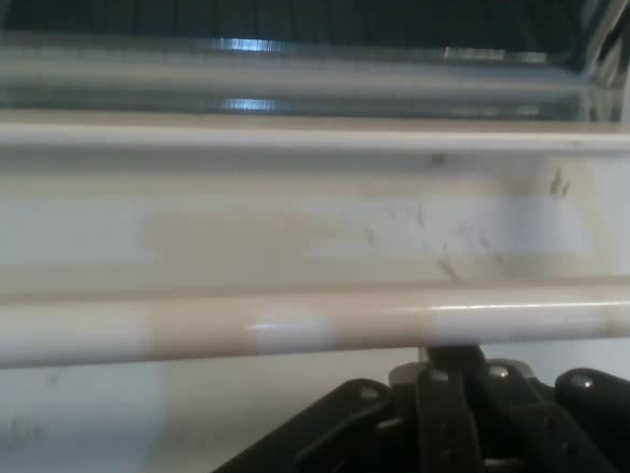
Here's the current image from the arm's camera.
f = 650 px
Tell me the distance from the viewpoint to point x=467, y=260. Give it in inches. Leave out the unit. 15.1
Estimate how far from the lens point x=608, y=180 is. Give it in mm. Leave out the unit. 440
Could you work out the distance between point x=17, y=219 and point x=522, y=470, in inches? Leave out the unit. 12.7
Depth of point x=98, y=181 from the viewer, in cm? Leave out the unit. 38.4
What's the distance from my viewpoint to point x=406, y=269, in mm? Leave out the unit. 375
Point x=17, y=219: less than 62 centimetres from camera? yes
